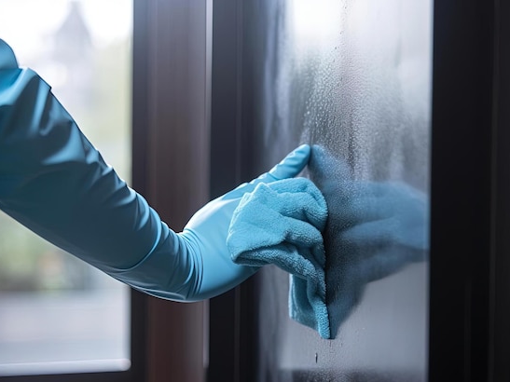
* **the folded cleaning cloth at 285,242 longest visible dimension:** 7in
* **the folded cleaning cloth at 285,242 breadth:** 4in
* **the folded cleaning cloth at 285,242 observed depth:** 43in
